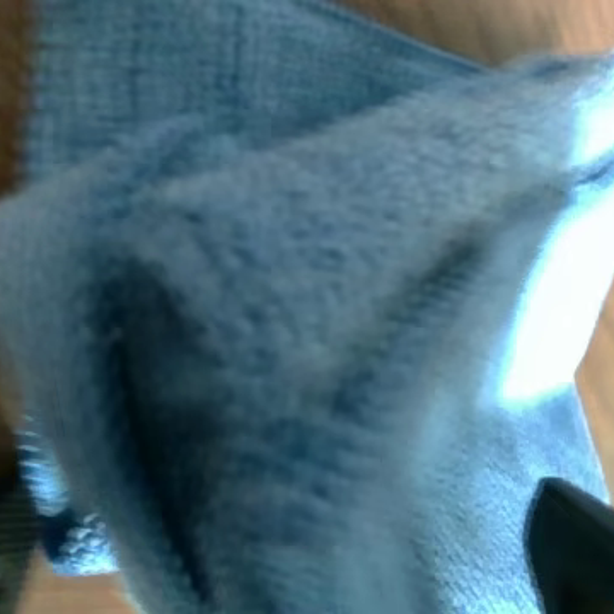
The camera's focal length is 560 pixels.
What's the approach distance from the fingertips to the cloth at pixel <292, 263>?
0.017 m
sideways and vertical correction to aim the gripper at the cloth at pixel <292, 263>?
right: 0.004 m, up: 0.038 m
